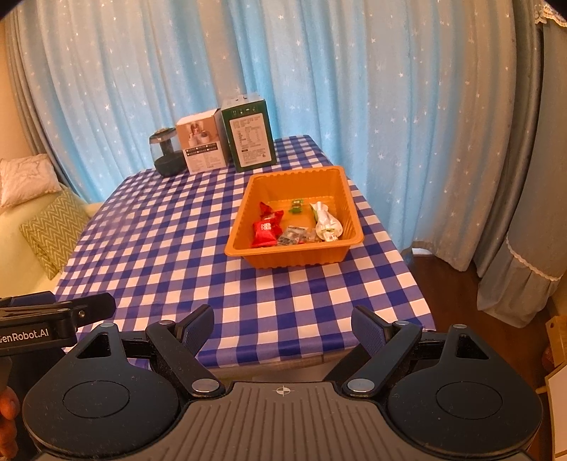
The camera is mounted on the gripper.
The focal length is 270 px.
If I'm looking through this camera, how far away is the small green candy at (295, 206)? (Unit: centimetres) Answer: 57.5 centimetres.
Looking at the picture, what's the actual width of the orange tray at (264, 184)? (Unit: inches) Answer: 8.5 inches.
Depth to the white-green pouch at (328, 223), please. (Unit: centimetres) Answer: 48.3 centimetres.
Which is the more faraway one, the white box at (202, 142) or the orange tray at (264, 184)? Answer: The white box.
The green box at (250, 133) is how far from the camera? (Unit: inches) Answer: 27.8 inches.
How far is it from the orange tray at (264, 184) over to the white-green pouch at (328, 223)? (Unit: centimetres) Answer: 20.1 centimetres.
